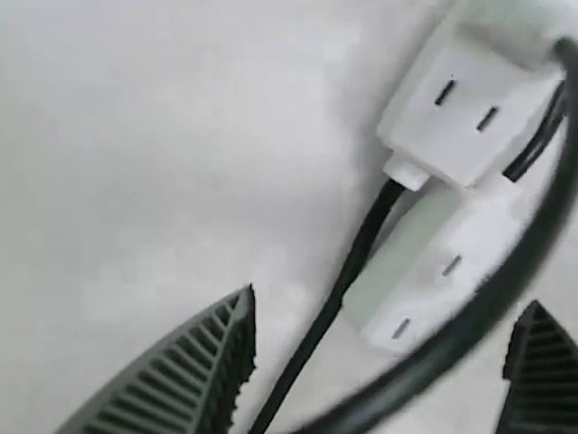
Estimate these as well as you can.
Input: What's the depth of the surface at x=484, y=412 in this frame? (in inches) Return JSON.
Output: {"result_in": 7.4}
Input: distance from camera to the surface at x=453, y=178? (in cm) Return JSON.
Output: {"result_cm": 14.2}
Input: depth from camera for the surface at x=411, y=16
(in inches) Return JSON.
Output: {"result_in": 5.6}
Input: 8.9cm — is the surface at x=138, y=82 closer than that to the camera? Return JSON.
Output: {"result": false}
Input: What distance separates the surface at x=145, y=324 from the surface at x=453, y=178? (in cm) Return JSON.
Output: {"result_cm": 11.0}
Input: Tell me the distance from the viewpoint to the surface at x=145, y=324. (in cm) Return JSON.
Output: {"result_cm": 17.7}
